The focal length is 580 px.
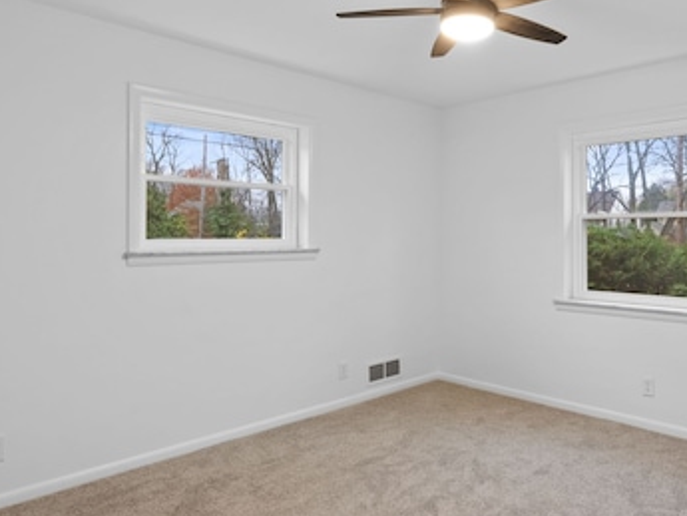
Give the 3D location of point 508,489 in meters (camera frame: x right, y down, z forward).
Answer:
(0.84, 1.17, 2.86)

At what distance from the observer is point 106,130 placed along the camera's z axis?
11.1 ft

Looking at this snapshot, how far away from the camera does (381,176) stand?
4609 millimetres

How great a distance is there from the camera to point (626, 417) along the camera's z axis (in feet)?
11.9

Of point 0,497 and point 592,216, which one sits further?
point 592,216

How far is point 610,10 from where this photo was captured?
2654 millimetres

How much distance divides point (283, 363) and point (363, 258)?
3.26 ft

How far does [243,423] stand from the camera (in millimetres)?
3939

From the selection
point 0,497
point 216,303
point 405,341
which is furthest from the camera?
point 405,341

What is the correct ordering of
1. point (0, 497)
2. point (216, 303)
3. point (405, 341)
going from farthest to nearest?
point (405, 341) → point (216, 303) → point (0, 497)

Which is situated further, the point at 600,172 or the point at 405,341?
the point at 405,341

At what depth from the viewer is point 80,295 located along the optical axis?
3.34 metres

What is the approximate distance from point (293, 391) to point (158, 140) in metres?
1.85

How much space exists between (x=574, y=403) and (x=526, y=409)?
35 cm

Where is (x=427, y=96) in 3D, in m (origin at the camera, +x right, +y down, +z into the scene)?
(0.69, -1.30, 4.57)

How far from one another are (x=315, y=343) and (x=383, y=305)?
0.68 m

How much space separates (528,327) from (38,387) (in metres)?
3.07

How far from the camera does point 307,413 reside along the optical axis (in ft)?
13.8

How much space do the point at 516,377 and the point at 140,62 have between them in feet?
10.9

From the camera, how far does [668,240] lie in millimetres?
3547

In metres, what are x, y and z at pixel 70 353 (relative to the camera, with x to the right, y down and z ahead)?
(-1.35, 0.48, 3.32)
